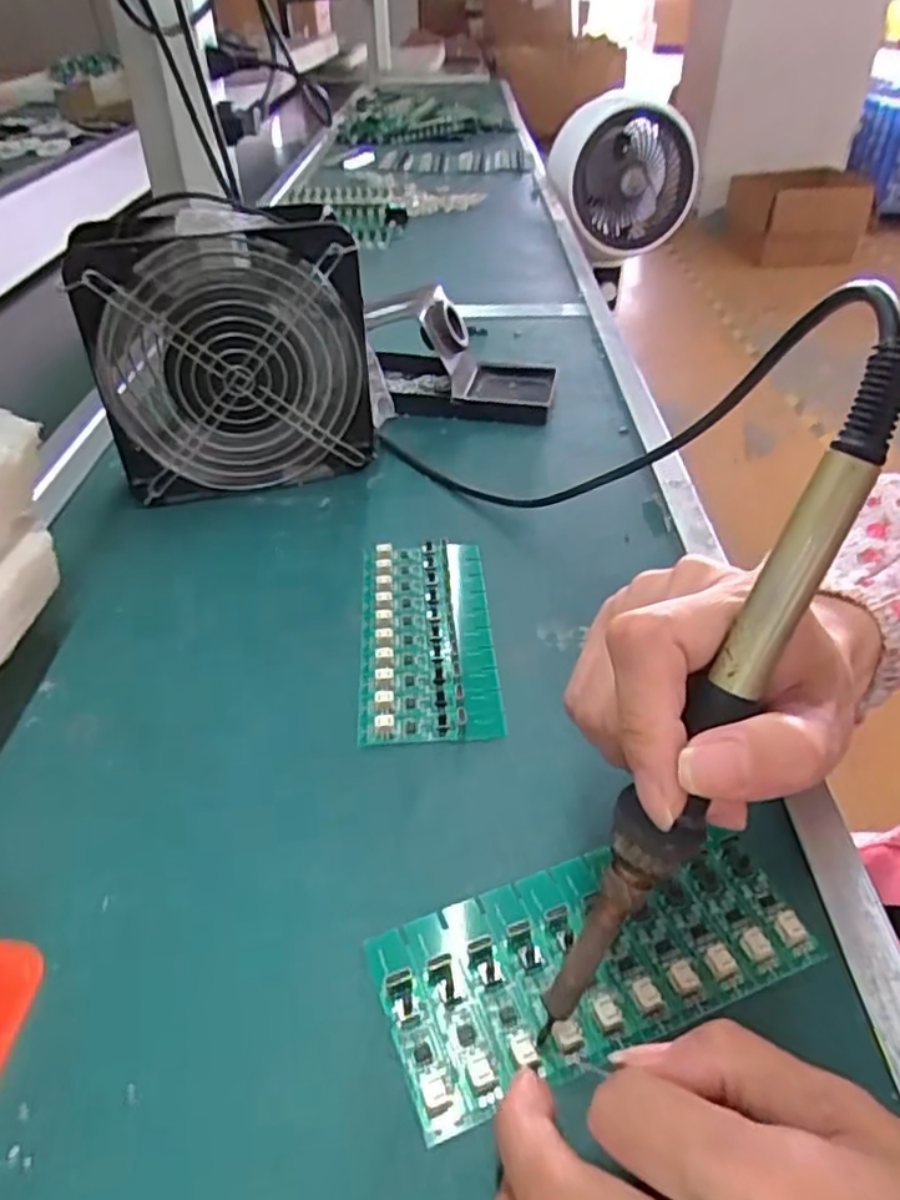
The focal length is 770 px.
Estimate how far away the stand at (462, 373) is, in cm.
56.7
